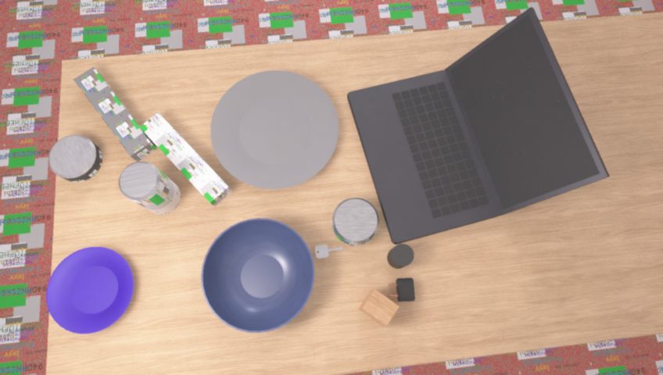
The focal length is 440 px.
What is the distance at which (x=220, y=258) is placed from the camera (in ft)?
2.528

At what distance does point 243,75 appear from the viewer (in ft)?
2.940

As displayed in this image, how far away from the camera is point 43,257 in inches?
57.03

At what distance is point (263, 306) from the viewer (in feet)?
2.528

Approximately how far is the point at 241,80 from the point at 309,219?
12.18 inches

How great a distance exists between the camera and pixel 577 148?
2.337ft

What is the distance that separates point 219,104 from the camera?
33.77 inches

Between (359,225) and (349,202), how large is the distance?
0.148ft

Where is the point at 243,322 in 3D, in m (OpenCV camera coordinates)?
(-0.147, 0.226, 0.736)

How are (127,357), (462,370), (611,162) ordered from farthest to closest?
(462,370) → (611,162) → (127,357)

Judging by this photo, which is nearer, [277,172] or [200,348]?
[200,348]

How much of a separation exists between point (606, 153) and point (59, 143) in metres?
1.052

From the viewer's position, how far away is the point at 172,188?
30.41 inches

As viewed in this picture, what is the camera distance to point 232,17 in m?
1.712

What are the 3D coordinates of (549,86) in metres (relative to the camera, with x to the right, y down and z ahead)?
(0.368, -0.171, 0.741)

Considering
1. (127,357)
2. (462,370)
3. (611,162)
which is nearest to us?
(127,357)

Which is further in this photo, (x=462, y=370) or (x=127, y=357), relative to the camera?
(x=462, y=370)

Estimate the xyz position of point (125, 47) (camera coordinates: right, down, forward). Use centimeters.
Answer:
(-78.0, -53.2, 166.2)

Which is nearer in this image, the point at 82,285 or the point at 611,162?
the point at 82,285

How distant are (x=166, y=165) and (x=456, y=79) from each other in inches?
23.36

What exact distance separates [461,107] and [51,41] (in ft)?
5.198

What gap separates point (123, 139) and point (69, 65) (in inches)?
8.94

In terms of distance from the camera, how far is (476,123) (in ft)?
2.793
